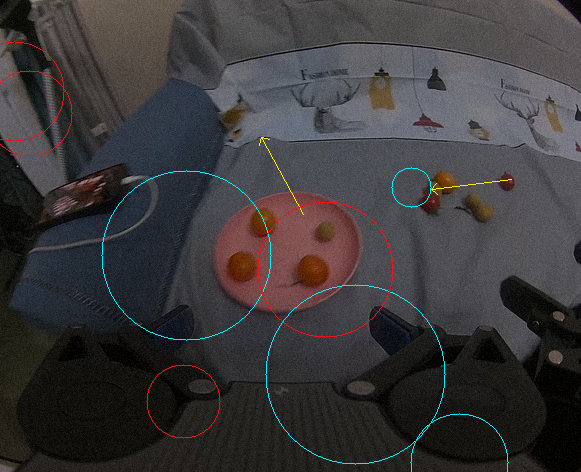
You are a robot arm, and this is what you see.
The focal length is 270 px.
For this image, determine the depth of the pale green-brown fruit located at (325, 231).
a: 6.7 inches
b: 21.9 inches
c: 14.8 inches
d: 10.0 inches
c
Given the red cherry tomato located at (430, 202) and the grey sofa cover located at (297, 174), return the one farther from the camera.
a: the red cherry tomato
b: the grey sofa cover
b
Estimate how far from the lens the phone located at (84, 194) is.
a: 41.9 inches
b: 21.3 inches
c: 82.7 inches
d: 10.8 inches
d
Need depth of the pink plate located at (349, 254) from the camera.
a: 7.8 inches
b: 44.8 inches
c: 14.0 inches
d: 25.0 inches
c
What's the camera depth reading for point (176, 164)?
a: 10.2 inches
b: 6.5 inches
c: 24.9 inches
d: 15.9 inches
d
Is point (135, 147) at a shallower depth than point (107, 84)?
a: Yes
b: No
a
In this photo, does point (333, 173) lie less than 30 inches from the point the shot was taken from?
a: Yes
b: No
a
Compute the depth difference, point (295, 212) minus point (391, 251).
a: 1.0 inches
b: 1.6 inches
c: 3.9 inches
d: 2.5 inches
d
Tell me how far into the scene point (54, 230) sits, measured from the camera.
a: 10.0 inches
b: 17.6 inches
a
